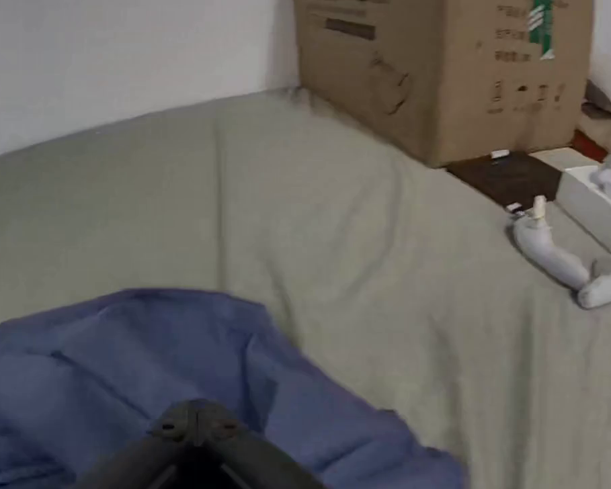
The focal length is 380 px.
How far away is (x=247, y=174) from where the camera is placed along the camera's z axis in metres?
0.633

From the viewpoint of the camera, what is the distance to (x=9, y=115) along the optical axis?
30.19 inches

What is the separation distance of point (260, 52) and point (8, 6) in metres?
0.701

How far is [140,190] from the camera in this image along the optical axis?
23.52 inches

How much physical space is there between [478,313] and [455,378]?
0.095 m

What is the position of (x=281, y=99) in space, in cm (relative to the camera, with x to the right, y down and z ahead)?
(-4.9, -39.0, 98.9)

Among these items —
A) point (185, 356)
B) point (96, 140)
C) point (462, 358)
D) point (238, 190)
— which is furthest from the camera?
point (96, 140)

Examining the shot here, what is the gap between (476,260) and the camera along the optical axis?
475mm

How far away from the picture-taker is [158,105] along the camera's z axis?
3.145 feet

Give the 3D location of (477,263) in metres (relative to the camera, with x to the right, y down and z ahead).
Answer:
(0.223, 0.023, 0.471)

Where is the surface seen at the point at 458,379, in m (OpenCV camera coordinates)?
(0.150, 0.123, 0.338)

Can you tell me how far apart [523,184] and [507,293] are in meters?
0.316

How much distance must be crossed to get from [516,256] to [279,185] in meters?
0.369

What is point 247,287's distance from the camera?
421mm

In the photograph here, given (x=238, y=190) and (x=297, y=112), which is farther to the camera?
(x=297, y=112)

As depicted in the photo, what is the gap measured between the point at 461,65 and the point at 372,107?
0.834 feet

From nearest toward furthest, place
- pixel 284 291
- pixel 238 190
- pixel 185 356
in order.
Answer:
pixel 185 356
pixel 284 291
pixel 238 190

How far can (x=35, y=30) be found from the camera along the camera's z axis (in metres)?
0.688

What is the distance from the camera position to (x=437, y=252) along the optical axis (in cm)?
48.3

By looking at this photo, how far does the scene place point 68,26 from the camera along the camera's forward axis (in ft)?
2.390

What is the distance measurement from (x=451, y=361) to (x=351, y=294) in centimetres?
12.9

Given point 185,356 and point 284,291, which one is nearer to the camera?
point 185,356

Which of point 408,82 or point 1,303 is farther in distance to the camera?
point 408,82
